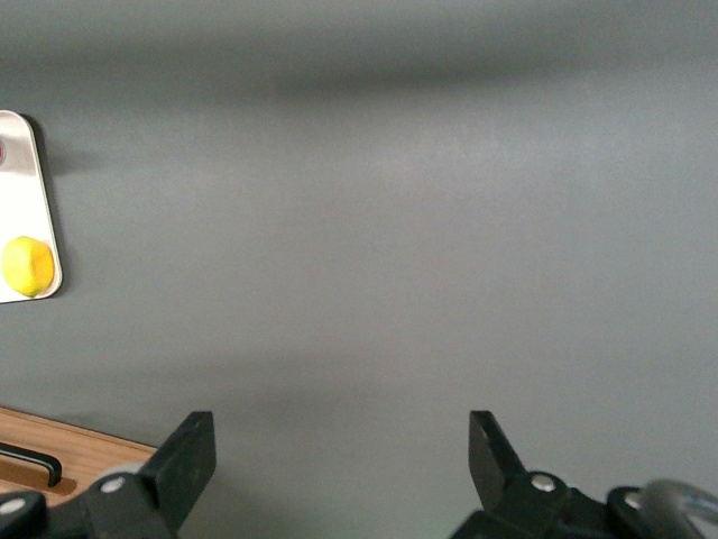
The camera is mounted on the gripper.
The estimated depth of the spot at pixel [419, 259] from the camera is 24.2 in.
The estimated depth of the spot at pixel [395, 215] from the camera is 23.8 in.
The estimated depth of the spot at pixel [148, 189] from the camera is 23.6 in.
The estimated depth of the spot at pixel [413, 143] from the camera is 23.2 in.
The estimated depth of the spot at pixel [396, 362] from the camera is 25.1 in.
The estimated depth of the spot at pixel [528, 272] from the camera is 24.2 in.
